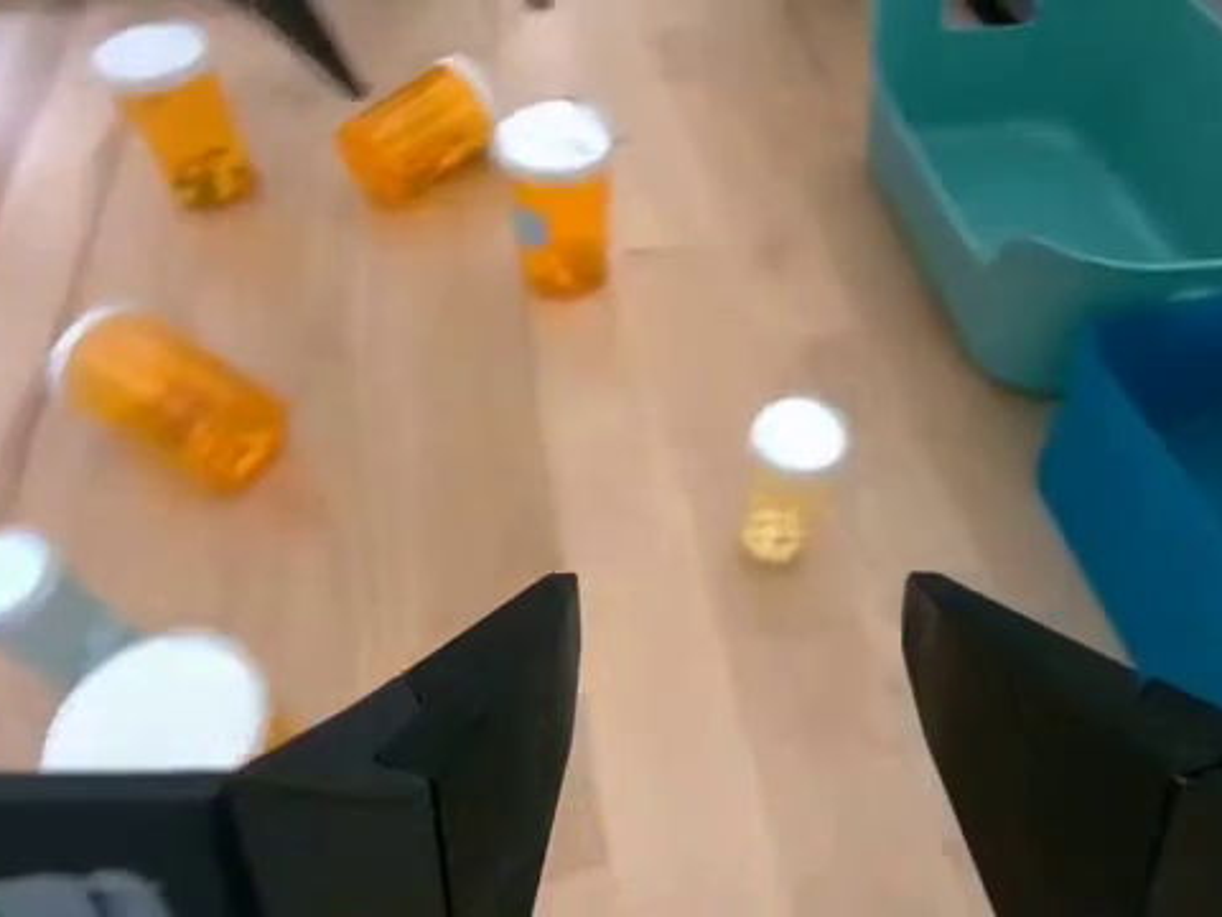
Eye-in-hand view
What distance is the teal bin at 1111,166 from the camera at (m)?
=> 0.400
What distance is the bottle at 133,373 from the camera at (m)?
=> 0.276
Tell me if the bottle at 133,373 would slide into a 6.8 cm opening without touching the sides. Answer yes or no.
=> yes
